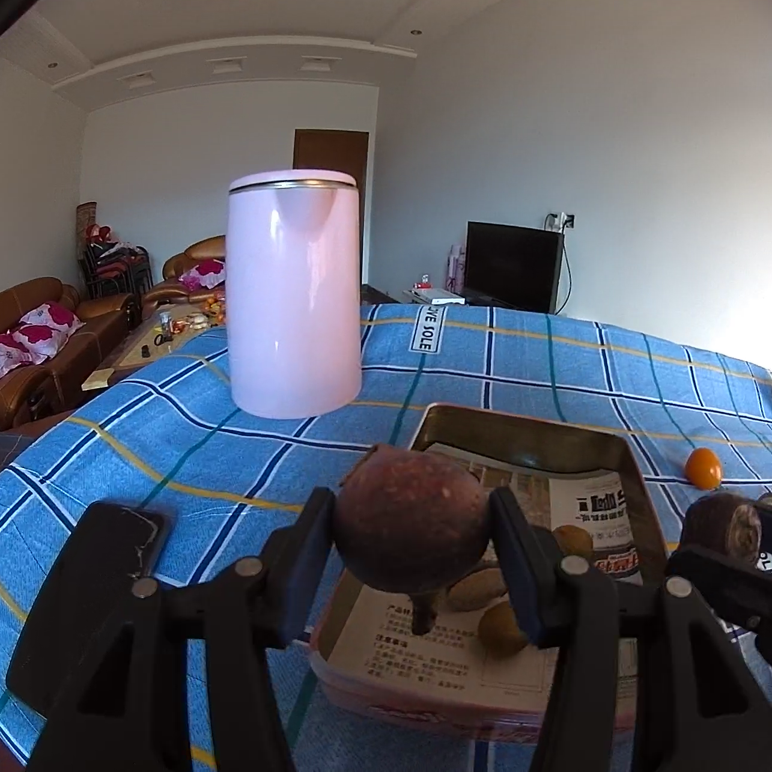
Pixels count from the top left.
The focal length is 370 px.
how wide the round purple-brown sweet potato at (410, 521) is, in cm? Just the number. 4.5
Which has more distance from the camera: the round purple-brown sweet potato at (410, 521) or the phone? phone
